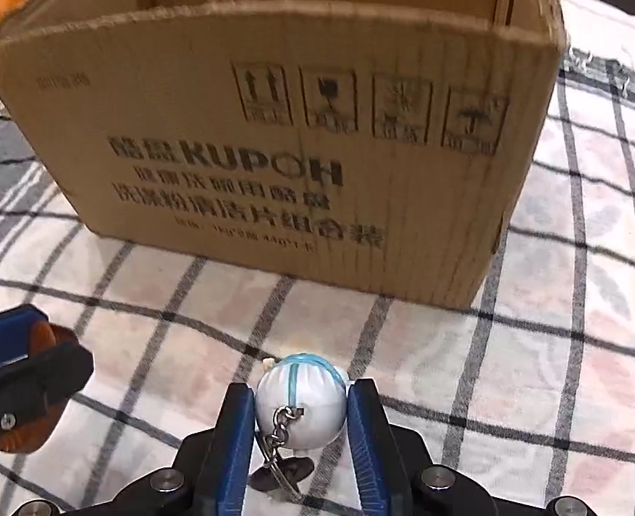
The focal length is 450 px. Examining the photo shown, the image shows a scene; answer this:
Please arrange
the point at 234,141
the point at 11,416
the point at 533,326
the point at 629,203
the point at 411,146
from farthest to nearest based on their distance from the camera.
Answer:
the point at 629,203 > the point at 533,326 > the point at 234,141 > the point at 411,146 > the point at 11,416

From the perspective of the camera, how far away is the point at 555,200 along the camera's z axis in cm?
25.3

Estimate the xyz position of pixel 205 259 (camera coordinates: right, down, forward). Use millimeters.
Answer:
(-64, 1, 249)

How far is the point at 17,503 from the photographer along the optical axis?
17.2cm

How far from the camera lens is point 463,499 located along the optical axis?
2.79 inches

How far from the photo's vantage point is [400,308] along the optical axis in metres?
0.221

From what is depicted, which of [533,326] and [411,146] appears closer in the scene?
[411,146]

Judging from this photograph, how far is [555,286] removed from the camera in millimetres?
221

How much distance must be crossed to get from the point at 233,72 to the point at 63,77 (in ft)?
0.257

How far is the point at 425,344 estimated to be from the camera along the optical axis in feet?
0.690

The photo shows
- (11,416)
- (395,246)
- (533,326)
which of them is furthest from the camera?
(533,326)

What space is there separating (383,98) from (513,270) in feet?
0.480

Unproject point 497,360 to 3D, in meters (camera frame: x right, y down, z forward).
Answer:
(0.088, 0.049, 0.201)

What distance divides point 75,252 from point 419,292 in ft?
0.702

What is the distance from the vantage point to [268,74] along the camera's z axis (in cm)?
12.8

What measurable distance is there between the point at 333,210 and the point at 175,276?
0.114m

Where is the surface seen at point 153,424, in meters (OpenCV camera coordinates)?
(-0.080, 0.081, 0.197)

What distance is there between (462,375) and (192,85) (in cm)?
17.0

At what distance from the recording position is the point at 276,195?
177 millimetres

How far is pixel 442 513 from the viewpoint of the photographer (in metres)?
0.070

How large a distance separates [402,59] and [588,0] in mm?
541

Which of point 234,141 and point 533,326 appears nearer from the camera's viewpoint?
point 234,141

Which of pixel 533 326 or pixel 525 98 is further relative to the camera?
pixel 533 326
